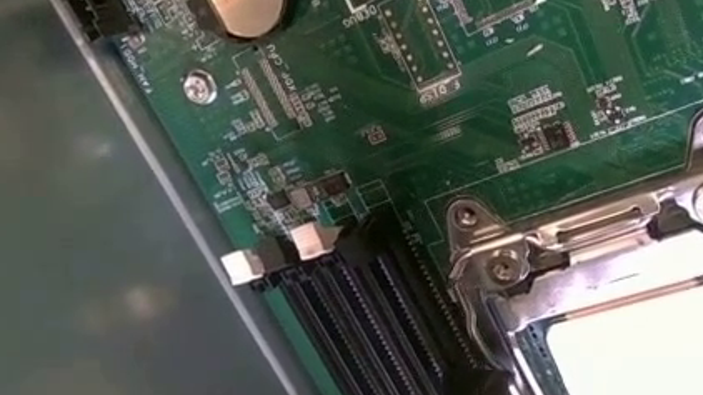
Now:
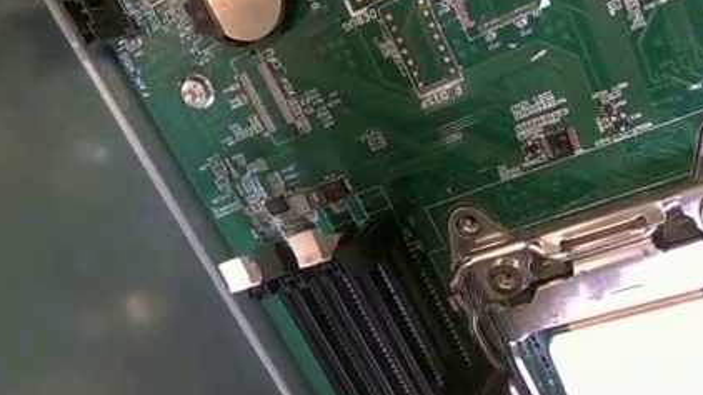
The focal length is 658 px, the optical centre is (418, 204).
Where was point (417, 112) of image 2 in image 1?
[416, 107]
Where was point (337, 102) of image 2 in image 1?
[337, 97]
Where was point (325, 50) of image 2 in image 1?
[326, 47]
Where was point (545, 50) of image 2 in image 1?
[541, 45]
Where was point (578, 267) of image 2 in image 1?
[575, 257]
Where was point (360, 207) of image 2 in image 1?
[360, 201]
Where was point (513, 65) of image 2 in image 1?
[510, 60]
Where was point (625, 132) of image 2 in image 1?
[620, 125]
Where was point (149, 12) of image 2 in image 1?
[152, 9]
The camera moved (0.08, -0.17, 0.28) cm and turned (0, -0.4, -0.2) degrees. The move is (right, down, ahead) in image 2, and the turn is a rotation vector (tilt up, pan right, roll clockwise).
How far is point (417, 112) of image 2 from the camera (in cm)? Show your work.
Match in image 1: (416, 107)
Lens distortion: small
Corrected for the turn = (416, 107) rotated by (0, 0.4, 0.2) degrees = (421, 107)
Parallax in y = 107 - 112 = -5 px, too small to triangulate
Depth by eye ~ 14.1 cm
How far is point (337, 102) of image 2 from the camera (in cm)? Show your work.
Match in image 1: (337, 97)
Lens distortion: small
Corrected for the turn = (337, 97) rotated by (0, 0.4, 0.2) degrees = (342, 97)
Parallax in x = 342 - 337 = 5 px, too small to triangulate
Depth by eye ~ 14.5 cm
